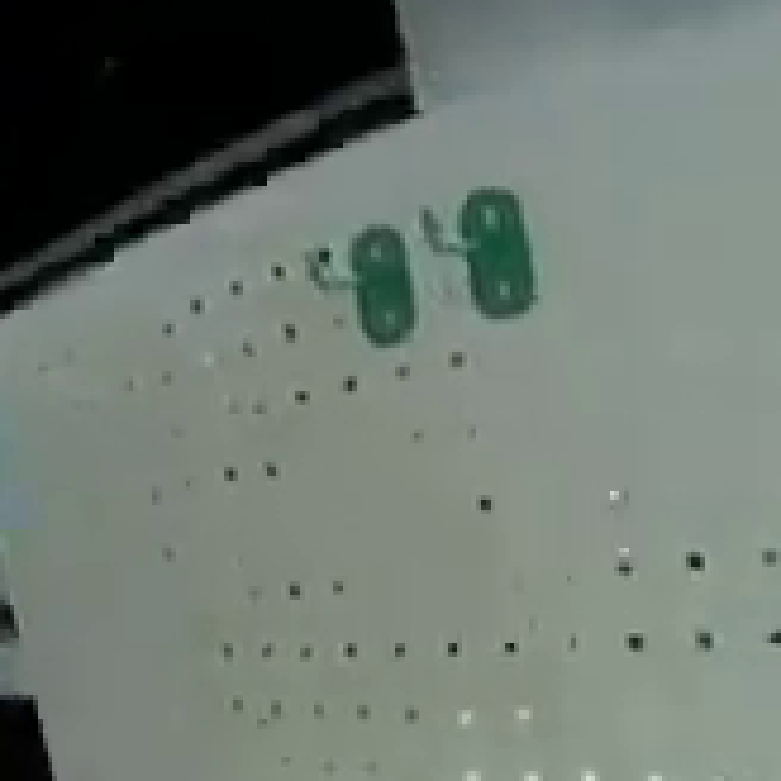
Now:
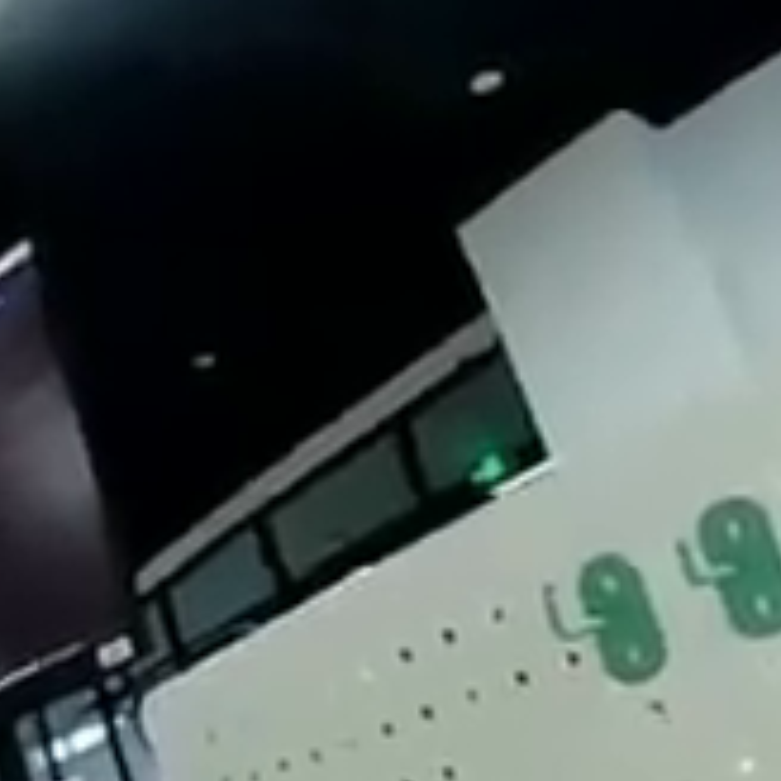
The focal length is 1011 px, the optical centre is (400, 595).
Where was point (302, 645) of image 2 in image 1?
[108, 288]
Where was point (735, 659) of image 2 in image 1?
[474, 336]
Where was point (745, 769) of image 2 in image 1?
[469, 435]
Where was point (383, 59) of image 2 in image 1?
out of view
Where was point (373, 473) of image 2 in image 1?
hidden
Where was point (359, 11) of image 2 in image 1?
out of view
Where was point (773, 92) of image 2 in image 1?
out of view
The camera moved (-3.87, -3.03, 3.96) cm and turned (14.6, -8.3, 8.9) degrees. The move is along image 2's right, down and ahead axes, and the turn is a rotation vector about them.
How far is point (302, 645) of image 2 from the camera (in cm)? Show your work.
Same point in image 1: (108, 288)
Lens distortion: too large to triangulate
Depth by eye ≈ 45.5 cm
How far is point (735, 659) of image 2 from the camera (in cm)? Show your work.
Same point in image 1: (474, 336)
Lens distortion: too large to triangulate
Depth by eye ≈ 31.2 cm
